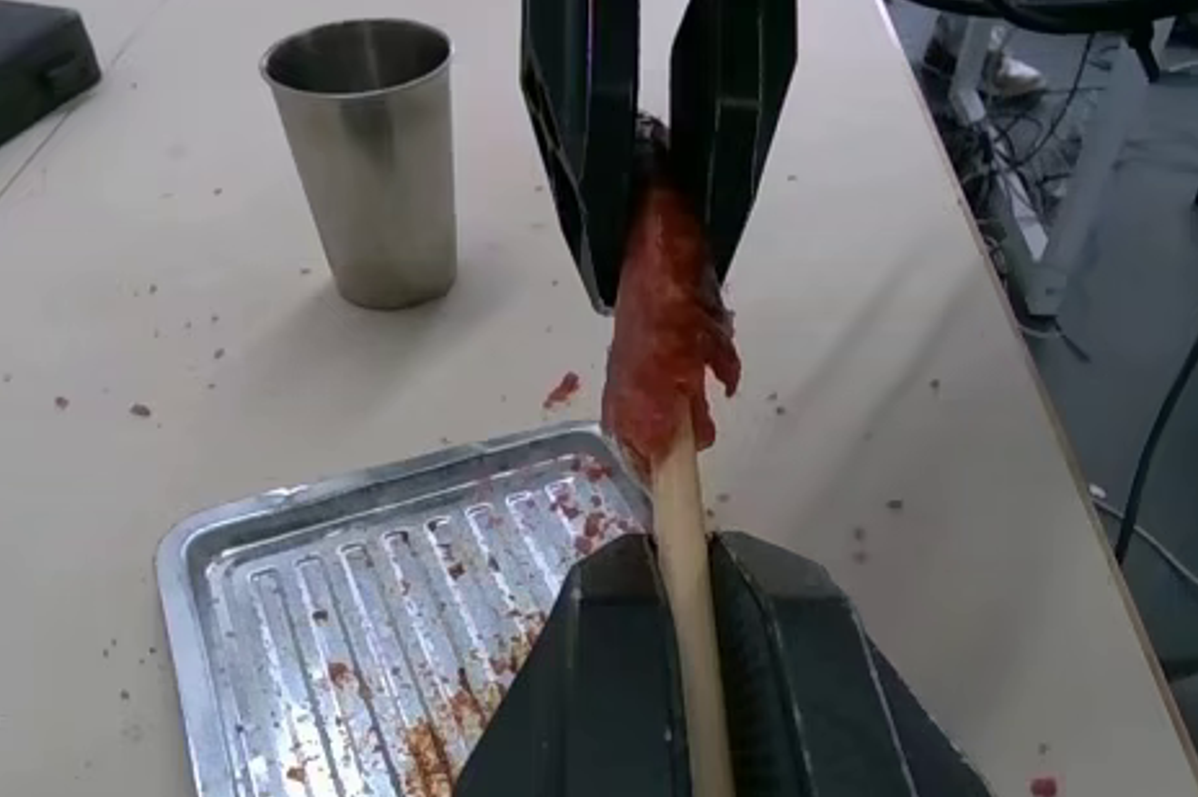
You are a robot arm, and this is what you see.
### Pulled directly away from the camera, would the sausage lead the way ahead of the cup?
no

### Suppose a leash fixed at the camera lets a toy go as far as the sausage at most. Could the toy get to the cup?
no

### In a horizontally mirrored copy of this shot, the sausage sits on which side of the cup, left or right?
left

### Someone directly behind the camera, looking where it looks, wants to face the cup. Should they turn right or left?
left

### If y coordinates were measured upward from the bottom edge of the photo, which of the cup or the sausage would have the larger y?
the cup

